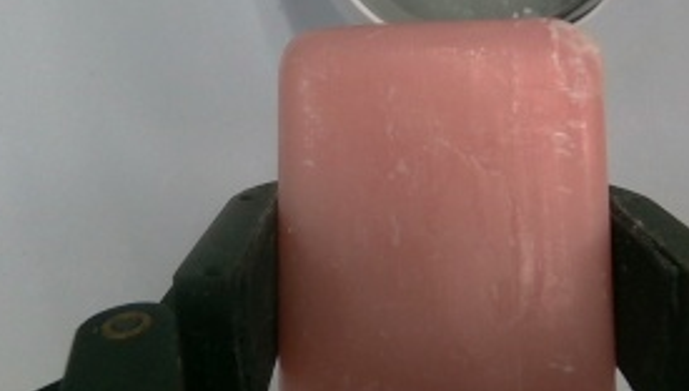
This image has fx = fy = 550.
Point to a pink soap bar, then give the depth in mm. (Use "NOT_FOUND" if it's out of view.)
(444, 259), 80 millimeters
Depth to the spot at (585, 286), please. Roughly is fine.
79 millimeters
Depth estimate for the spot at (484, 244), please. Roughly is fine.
79 millimeters
